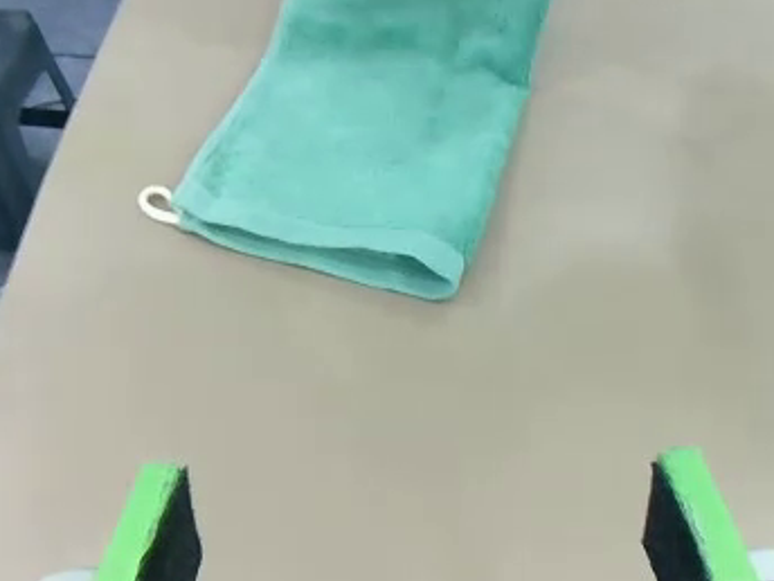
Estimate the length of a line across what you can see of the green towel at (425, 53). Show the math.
Physical size ≈ 17.1 cm
Opposite edges: (282, 8), (529, 87)
Apparent size = √((529 − 282)² + (87 − 8)²) = 259 px
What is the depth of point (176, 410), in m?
0.376
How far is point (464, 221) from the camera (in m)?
0.448
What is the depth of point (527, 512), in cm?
35.6
